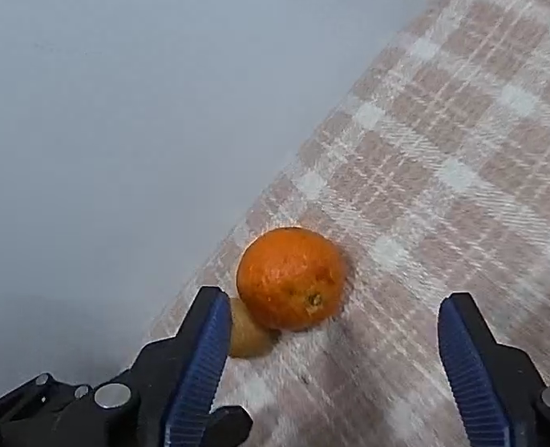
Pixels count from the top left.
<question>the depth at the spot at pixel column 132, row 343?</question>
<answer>The depth is 24.7 cm.</answer>
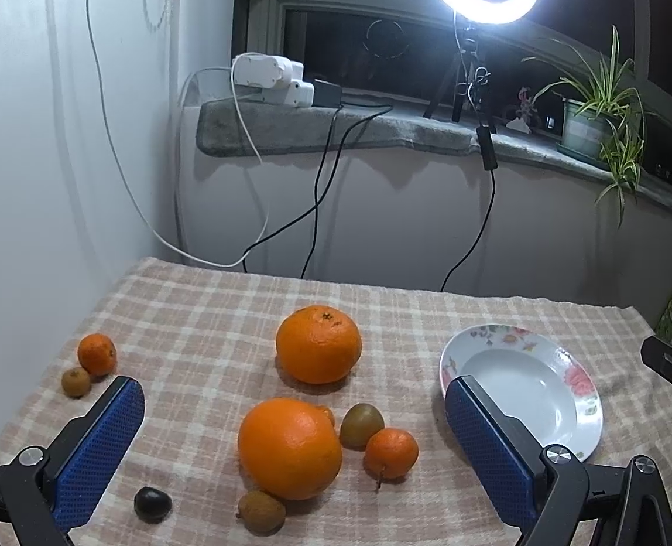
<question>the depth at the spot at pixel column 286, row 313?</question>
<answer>The depth is 39.0 cm.</answer>
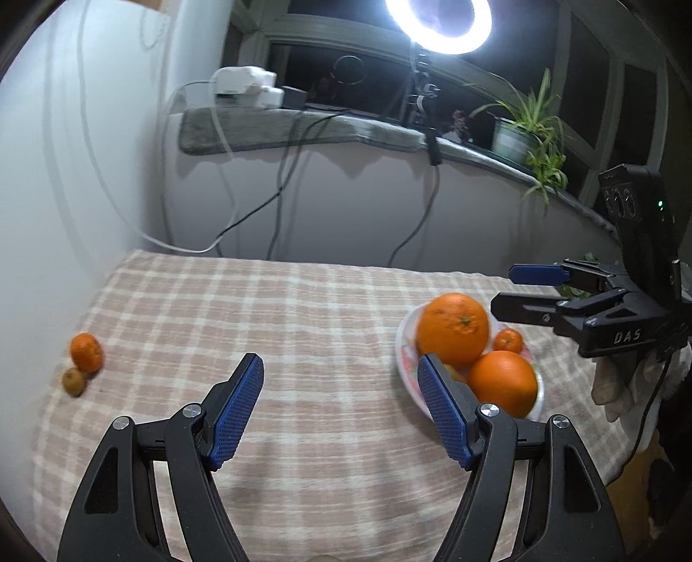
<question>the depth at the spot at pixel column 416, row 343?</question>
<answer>The depth is 25.4 cm.</answer>
